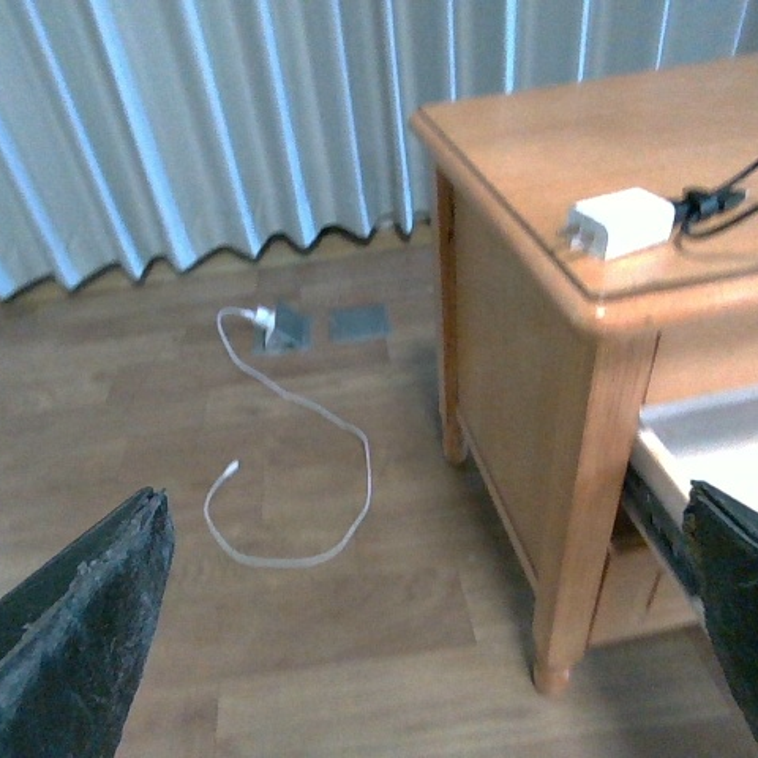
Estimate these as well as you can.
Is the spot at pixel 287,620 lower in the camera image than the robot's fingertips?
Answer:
Yes.
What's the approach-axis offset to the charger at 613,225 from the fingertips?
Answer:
Close to 271 mm.
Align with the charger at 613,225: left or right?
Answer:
That's right.
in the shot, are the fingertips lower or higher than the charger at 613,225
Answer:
In the shot, the fingertips appear lower than the charger at 613,225.
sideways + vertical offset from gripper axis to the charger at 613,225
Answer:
Move the gripper 135 mm right and 27 mm down.
